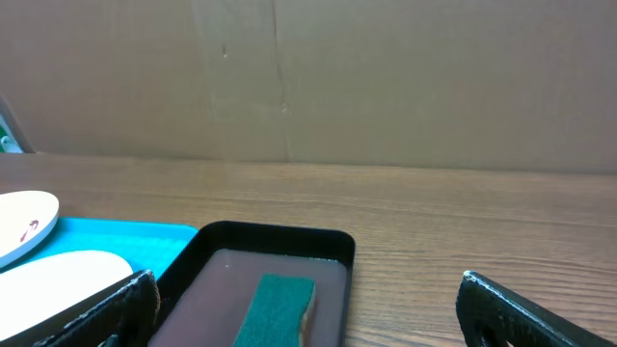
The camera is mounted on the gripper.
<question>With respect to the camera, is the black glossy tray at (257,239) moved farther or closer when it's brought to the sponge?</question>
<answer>Closer</answer>
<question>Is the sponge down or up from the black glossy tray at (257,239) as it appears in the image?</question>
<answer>Down</answer>
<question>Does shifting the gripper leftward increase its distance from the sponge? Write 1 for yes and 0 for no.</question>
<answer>0</answer>
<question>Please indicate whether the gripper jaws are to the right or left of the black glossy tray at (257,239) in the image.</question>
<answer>Right</answer>
